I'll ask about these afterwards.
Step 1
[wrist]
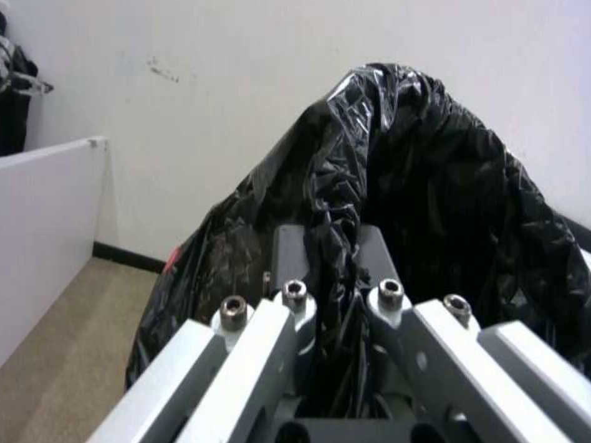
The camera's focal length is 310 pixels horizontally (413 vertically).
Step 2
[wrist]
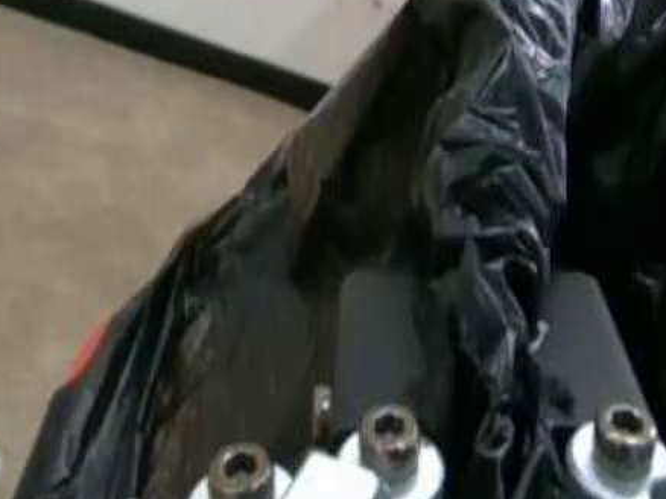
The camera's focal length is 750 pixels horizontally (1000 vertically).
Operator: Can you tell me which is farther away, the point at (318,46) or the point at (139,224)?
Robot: The point at (318,46).
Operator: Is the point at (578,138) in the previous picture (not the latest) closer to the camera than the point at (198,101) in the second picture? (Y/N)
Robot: N.
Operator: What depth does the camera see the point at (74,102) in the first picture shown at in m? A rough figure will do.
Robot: About 1.2 m.
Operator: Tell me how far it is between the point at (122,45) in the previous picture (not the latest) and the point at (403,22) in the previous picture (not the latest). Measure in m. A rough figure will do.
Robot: About 1.3 m.
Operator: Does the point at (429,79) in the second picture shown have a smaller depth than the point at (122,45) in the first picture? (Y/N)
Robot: Y.
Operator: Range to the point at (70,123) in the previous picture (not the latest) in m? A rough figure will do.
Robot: About 1.2 m.
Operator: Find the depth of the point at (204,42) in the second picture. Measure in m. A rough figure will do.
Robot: About 1.4 m.
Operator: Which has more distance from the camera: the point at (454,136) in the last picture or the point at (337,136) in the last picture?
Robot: The point at (337,136) in the last picture.
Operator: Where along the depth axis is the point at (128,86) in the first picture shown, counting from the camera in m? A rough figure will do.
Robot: About 1.2 m.
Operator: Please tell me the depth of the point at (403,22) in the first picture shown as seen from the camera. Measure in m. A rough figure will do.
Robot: About 1.4 m.
